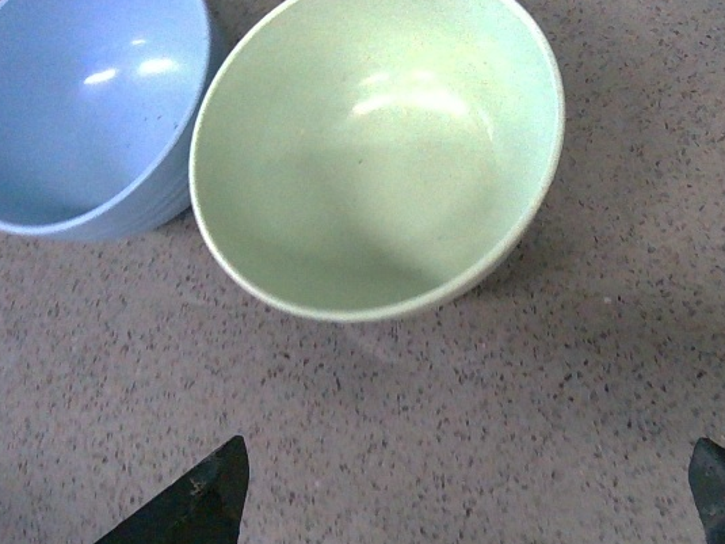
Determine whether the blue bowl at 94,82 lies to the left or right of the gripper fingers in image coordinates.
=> left
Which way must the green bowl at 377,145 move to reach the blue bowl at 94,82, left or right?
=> left
